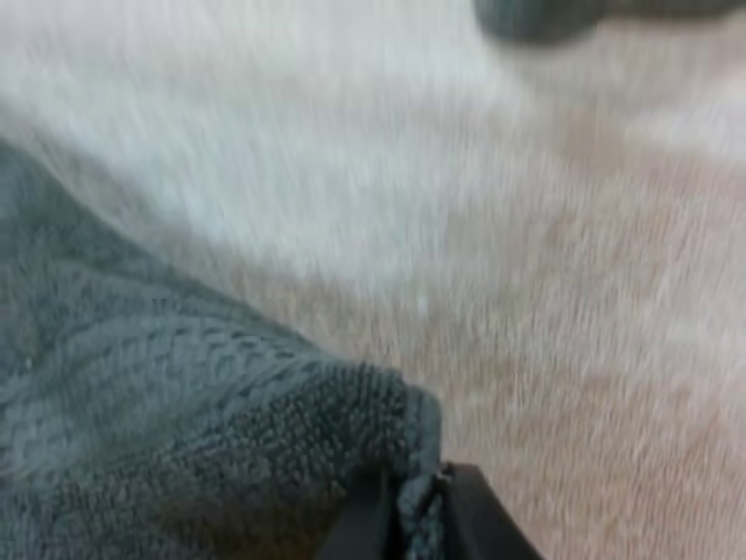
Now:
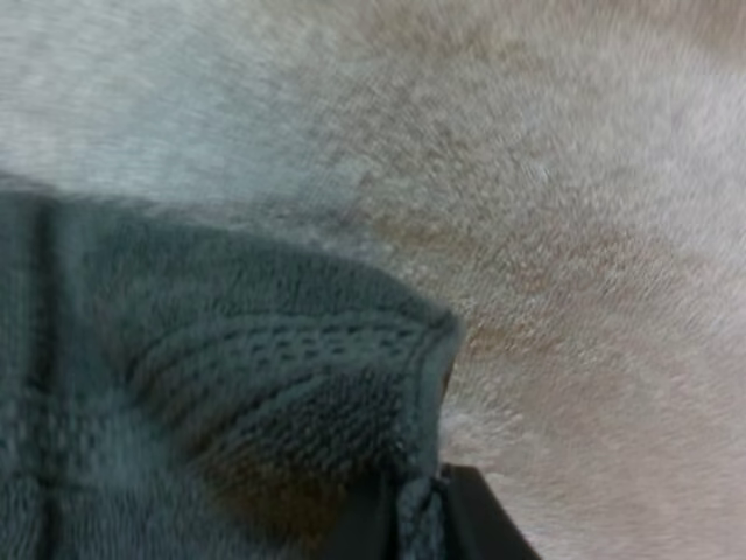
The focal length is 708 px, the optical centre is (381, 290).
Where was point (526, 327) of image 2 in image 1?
hidden
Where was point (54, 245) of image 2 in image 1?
out of view
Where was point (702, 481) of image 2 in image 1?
out of view
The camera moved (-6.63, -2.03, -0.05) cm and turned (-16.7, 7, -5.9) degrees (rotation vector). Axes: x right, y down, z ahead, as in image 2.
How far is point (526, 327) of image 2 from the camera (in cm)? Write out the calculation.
Same point in image 1: hidden, so can't triangulate
Depth by eye ≈ 27.0 cm
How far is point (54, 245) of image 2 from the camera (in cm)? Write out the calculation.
Same point in image 1: out of view, so can't triangulate
Depth by eye ≈ 18.2 cm
